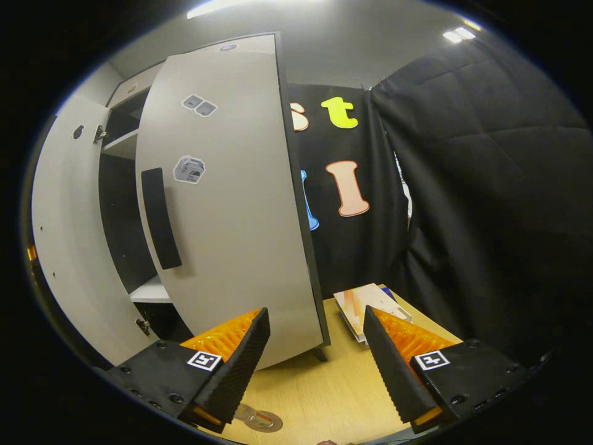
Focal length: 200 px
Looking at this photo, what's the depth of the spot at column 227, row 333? About 9.7 cm.
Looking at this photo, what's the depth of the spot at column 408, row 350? About 6.7 cm.
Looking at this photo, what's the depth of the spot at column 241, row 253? About 29.5 cm.
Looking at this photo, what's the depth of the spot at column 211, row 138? About 25.5 cm.
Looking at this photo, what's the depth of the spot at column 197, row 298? About 26.9 cm.
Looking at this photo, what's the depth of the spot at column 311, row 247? About 33.8 cm.
